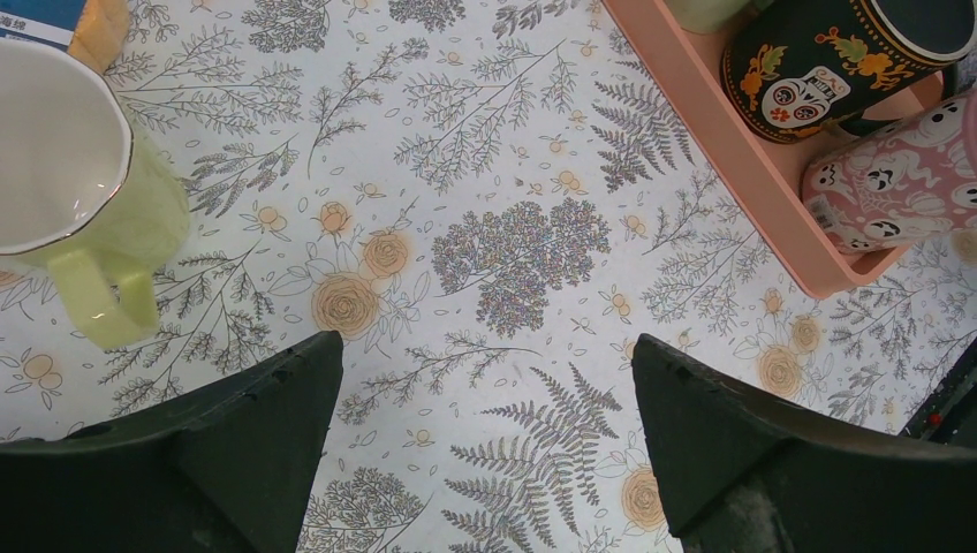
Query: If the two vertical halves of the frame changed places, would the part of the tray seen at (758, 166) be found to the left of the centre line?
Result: Yes
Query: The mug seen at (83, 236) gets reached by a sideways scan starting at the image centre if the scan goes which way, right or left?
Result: Left
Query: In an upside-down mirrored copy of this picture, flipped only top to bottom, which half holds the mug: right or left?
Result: Left
